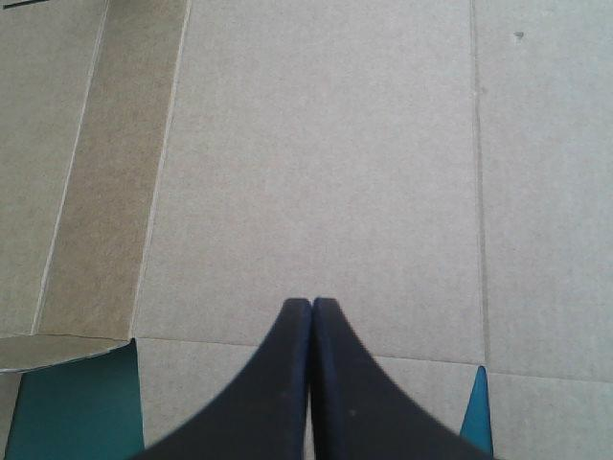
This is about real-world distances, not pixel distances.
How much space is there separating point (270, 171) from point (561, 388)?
19.1cm

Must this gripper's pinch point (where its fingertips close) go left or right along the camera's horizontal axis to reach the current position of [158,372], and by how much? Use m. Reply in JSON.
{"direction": "left", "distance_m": 0.086}

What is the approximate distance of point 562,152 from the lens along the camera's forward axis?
24.9 cm

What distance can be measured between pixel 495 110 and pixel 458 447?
0.237 m

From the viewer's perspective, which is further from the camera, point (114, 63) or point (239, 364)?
point (114, 63)

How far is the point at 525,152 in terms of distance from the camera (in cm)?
25.5

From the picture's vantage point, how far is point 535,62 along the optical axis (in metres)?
0.268

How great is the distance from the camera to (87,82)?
0.366 meters

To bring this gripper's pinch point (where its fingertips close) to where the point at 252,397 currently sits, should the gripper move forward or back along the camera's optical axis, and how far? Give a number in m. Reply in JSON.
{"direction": "back", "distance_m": 0.047}

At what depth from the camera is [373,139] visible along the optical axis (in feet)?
0.928

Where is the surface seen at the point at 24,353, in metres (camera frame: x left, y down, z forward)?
(0.152, 0.079, 0.258)

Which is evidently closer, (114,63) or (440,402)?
(440,402)

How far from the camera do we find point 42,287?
319 mm

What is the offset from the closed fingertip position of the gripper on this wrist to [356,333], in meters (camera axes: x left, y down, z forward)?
(-0.026, 0.034, 0.128)

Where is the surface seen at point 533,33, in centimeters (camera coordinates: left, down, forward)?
(-13.0, -10.0, 27.3)

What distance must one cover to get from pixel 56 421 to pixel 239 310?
12.9 centimetres

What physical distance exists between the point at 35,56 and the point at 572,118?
1.298 ft

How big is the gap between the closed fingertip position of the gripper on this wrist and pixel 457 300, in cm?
14.2

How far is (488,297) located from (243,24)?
24.4 cm

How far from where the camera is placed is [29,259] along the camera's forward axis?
0.330 metres

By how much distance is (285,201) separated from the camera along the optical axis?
28.7 centimetres

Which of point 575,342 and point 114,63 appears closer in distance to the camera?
point 575,342

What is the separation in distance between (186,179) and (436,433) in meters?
0.270

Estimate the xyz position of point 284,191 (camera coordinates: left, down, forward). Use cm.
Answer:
(1.3, -1.0, 28.9)

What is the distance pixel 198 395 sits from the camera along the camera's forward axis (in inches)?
10.40
